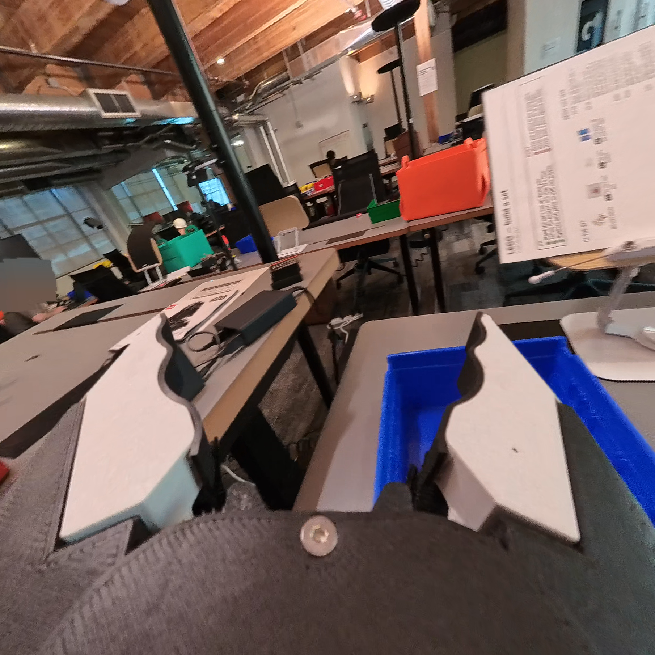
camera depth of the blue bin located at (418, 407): 1.5 ft
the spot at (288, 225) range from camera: 6.5 ft
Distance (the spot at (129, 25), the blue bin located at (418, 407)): 20.1 ft
